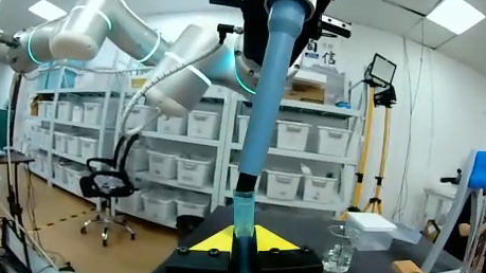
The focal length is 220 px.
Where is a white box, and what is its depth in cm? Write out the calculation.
Pixel: (291, 137)
Edge pixels: (290, 149), (293, 122)
Apparent size = √((293 − 290)² + (149 − 122)²) = 27 px
Actual size ≈ 22.9 cm
Distance from the camera = focal length × actual size / apparent size = 220 × 22.9 / 27 = 186.6 cm
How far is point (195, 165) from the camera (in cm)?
185.1
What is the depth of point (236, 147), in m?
1.910
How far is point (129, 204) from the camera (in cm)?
202.0
